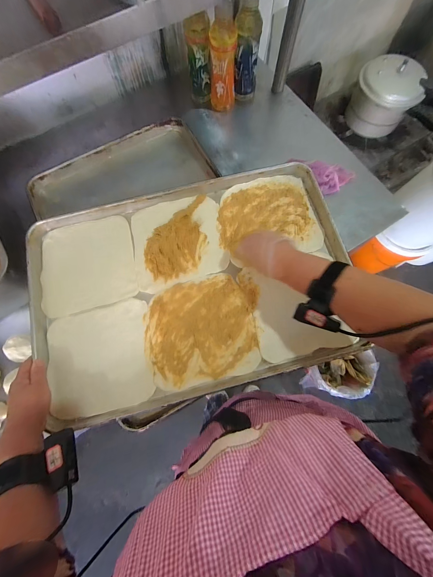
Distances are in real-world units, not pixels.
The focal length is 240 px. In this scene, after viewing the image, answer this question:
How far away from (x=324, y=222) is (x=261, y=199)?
0.458 ft

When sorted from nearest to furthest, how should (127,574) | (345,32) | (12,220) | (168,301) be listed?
1. (127,574)
2. (168,301)
3. (12,220)
4. (345,32)

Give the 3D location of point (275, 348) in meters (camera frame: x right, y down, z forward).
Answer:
(0.109, 0.109, 0.443)

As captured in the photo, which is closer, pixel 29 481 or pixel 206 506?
pixel 206 506

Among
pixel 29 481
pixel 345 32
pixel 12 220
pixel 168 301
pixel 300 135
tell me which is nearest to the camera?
pixel 29 481

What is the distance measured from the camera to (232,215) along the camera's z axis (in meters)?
0.51

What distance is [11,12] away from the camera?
414 millimetres

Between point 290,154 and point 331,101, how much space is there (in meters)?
0.96

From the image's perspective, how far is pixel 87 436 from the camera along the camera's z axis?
1158 mm

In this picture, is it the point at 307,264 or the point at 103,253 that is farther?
the point at 103,253

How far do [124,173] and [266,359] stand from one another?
1.778ft

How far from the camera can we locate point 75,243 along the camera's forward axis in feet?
1.63

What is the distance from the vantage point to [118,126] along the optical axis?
0.75 metres

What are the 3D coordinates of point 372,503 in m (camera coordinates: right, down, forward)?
(0.109, 0.151, 0.170)

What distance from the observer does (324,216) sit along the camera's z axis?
0.49 m

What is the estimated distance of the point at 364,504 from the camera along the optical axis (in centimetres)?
17.3

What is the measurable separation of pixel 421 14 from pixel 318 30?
0.64m

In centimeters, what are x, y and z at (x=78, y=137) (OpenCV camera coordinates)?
(-41.8, -45.7, 73.4)

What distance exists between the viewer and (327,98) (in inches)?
52.21

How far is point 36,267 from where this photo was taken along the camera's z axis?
47.9cm

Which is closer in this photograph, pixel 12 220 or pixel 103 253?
pixel 103 253

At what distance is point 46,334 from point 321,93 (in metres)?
1.57

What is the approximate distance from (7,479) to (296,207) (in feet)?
2.10
